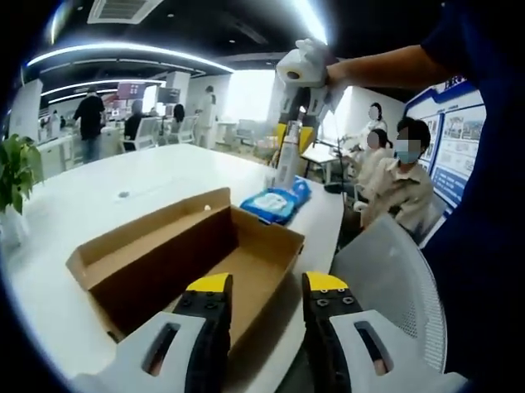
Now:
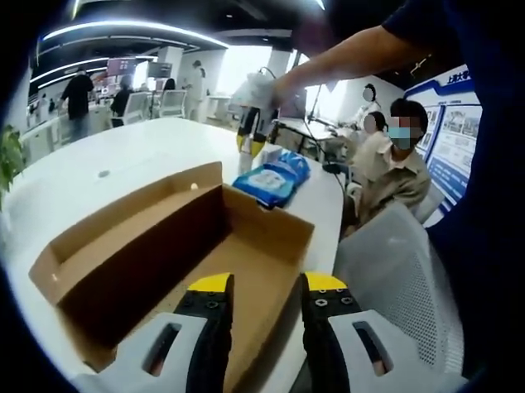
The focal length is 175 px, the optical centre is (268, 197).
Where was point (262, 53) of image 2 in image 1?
[266, 77]
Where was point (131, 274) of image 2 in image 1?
[155, 272]
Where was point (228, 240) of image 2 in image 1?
[235, 252]
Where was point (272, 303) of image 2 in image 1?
[270, 302]
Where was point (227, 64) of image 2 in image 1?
[233, 89]
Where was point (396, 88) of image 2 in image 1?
[397, 101]
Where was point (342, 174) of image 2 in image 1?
[343, 194]
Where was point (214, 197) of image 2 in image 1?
[223, 216]
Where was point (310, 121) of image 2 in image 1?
[314, 144]
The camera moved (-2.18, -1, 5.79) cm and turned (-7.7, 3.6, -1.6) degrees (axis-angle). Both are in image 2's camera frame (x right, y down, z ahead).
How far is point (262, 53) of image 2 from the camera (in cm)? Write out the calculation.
In image 1: (266, 77)
Lens distortion: too large to triangulate
Estimated depth ≈ 347.6 cm
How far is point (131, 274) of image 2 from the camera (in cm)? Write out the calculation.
In image 1: (155, 272)
Lens distortion: too large to triangulate
Estimated depth ≈ 13.4 cm
